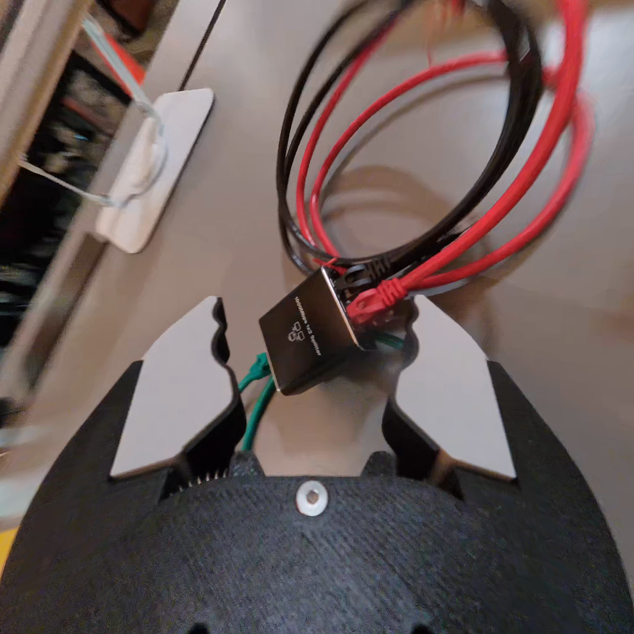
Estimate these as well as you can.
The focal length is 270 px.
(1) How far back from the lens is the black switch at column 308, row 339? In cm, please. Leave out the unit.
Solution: 14.2
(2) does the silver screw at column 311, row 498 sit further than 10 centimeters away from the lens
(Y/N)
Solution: N
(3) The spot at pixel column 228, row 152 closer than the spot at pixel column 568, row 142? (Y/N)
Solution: N
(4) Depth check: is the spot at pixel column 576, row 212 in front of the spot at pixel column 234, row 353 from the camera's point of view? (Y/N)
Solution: Y
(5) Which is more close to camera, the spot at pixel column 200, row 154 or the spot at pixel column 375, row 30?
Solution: spot at pixel column 375, row 30
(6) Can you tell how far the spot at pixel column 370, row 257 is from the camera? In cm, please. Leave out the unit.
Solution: 14.3
